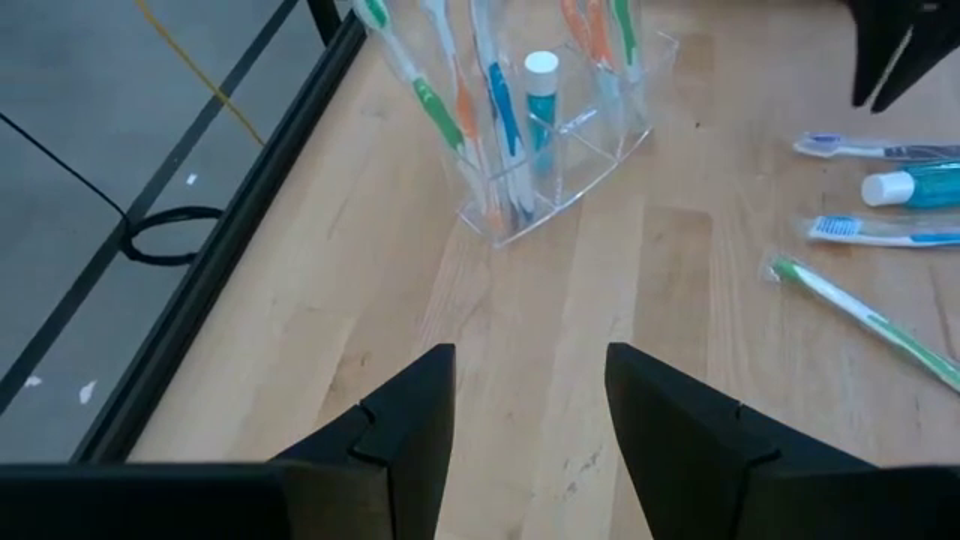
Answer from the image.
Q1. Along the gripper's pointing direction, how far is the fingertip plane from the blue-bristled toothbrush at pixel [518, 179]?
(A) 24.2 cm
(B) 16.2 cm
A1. (A) 24.2 cm

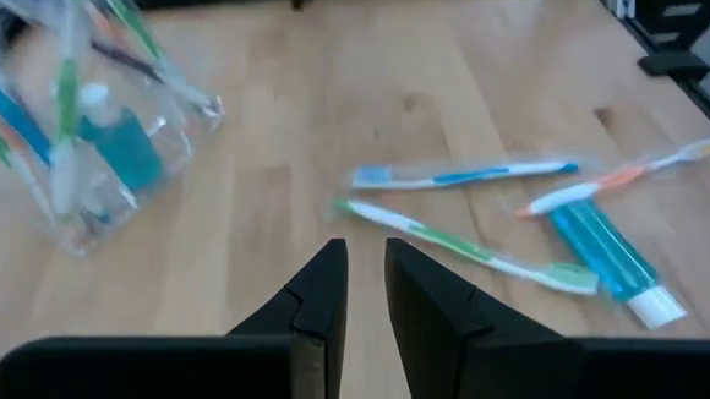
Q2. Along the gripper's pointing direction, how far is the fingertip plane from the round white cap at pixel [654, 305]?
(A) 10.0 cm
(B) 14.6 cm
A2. (A) 10.0 cm

